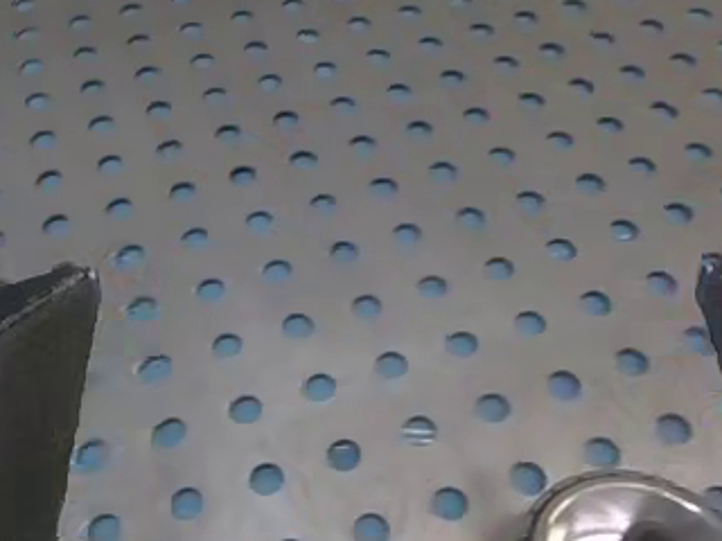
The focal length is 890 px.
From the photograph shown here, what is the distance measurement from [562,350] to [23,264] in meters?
0.119

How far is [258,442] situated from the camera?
0.558 feet

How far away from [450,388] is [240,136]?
86mm

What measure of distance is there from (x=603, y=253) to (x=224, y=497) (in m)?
0.098

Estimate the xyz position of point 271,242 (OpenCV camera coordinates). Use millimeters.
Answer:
(-20, -7, 200)

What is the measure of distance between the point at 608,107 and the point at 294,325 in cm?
10.3

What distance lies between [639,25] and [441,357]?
4.95 inches

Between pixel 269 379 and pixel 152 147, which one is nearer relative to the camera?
pixel 269 379

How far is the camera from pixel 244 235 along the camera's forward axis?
20.1 cm

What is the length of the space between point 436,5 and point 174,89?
0.080 meters

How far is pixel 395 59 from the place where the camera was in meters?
0.238

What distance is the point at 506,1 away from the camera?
0.837 ft

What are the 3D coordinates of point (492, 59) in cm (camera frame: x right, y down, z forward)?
(3.6, -5.8, 23.9)

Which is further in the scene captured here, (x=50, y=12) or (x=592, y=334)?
(x=50, y=12)

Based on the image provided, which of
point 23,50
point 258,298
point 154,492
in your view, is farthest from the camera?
point 23,50

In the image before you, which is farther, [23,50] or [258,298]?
[23,50]

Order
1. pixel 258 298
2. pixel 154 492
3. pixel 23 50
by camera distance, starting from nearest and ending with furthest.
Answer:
pixel 154 492, pixel 258 298, pixel 23 50

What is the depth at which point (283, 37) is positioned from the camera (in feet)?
0.799

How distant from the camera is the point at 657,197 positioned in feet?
0.691

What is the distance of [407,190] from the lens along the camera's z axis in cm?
21.0

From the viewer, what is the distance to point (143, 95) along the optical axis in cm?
22.9

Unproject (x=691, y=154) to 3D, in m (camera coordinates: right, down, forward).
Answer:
(0.082, -0.029, 0.222)

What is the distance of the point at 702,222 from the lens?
20.6 centimetres
